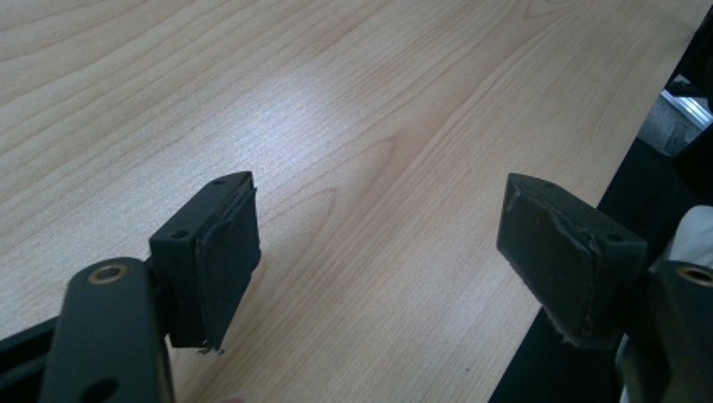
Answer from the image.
Prompt: Is the surface at (587, 167) or the surface at (291, 202) the nearer one?
Response: the surface at (291, 202)

Prompt: Does the camera see the surface at (591, 123) from a shorter distance than the surface at (286, 348)?
Response: no

Prompt: Give me the range from the camera to the surface at (619, 98). Answer in mm.
Response: 228 mm

Prompt: Does the surface at (390, 267) or the surface at (470, 37) sit farther from the camera?
Response: the surface at (470, 37)

Prompt: How far apart are the surface at (291, 202) and the surface at (587, 167) in real space, point to point (mm)?
Response: 163 mm

Prompt: How far does the surface at (619, 98) sit from the surface at (390, 267) (mm)?
Response: 198 mm

